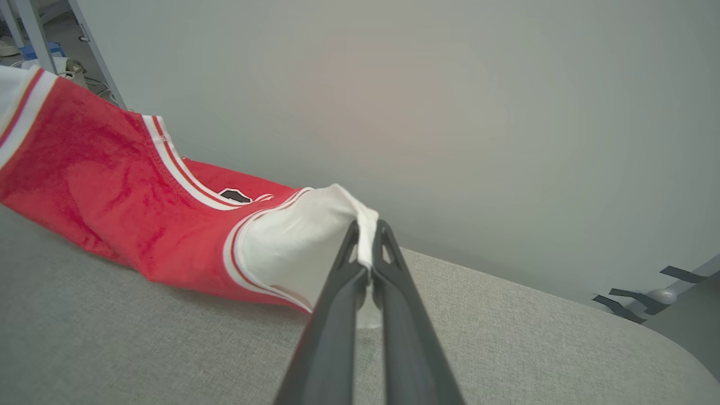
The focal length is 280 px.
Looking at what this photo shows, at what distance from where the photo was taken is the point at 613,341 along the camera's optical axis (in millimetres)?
259

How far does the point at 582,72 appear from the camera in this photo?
30.0 centimetres

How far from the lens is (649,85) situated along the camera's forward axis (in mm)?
285

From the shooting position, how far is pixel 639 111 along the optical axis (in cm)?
30.4

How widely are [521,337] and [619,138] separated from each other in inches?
11.02

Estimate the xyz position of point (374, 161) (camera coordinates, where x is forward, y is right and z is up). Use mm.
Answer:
(481, 27, 70)

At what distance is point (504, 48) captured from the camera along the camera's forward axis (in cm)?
31.1

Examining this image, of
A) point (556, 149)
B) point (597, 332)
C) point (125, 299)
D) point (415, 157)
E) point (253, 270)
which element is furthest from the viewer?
point (415, 157)

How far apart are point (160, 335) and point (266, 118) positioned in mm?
389

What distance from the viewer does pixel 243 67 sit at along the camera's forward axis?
1.462 ft

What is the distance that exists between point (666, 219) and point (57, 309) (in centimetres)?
70.3

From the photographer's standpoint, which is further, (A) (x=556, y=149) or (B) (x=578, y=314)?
(A) (x=556, y=149)

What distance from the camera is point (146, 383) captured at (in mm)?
183

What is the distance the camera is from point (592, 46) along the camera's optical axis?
28.2cm

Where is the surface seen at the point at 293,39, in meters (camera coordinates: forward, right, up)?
(0.388, -0.093, 0.231)

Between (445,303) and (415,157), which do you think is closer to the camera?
(445,303)

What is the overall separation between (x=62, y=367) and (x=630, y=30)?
22.46 inches

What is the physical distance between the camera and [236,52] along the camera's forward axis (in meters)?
0.43

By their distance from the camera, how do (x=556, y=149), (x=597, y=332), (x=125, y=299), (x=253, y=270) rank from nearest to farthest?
(x=253, y=270) < (x=125, y=299) < (x=597, y=332) < (x=556, y=149)

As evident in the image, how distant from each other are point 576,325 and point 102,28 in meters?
0.87

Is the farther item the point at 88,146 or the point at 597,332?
the point at 597,332

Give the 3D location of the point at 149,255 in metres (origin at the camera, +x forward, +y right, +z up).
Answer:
(0.218, -0.168, -0.043)

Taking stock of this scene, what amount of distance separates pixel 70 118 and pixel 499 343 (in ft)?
1.34
